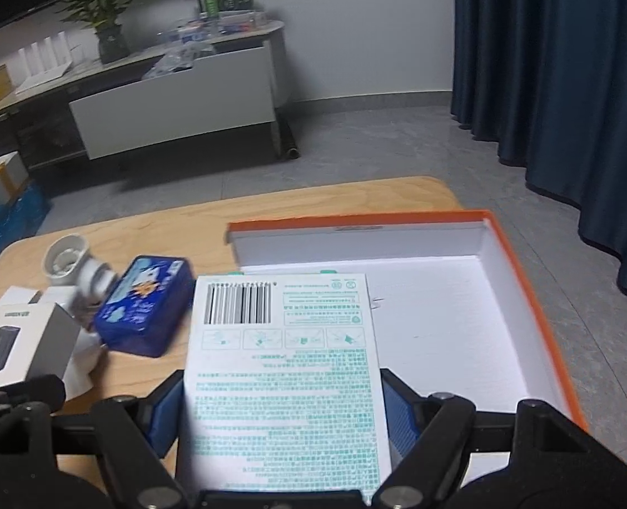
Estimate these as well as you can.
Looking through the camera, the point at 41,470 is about 2 inches away.
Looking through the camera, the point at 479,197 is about 44 inches away.
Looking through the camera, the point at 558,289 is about 33 inches away.
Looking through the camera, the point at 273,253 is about 14 inches away.
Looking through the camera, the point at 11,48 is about 46 inches away.
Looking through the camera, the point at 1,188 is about 41 inches away.
